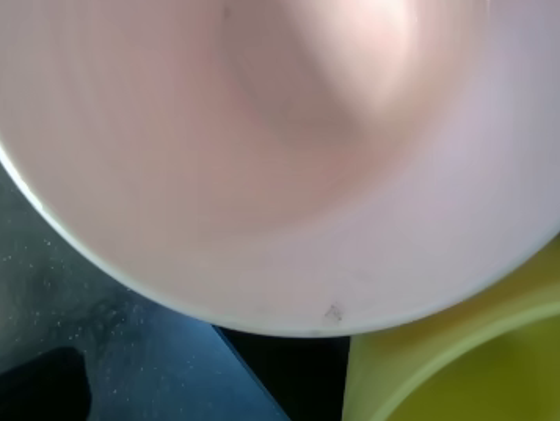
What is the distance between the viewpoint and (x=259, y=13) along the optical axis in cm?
12.6

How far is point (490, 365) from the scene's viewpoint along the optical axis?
0.469ft

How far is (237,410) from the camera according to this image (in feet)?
0.543

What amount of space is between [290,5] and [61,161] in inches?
3.27

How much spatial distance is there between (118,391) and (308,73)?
0.116 meters

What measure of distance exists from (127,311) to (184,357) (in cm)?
2.3

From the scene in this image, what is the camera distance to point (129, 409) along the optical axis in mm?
166

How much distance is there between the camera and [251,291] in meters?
0.063

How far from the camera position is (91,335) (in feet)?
0.525

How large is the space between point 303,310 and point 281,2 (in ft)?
0.293

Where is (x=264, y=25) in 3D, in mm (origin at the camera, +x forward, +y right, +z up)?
(126, -4, 45)

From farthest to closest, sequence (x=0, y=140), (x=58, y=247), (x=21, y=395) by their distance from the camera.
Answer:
(x=58, y=247), (x=21, y=395), (x=0, y=140)

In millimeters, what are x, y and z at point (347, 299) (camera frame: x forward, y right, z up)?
(63, 8, -11)

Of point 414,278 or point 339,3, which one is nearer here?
point 414,278

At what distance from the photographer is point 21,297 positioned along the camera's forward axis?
0.159 metres

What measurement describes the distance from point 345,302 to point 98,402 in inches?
5.34

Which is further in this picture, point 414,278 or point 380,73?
point 380,73

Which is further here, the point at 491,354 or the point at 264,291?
the point at 491,354

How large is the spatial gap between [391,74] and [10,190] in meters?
0.113

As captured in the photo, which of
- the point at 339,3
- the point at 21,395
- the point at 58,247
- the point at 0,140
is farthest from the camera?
the point at 58,247

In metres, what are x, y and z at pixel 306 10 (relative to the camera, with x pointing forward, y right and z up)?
(0.126, 0.007, 0.049)

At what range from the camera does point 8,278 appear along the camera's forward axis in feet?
0.519

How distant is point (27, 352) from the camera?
0.540ft
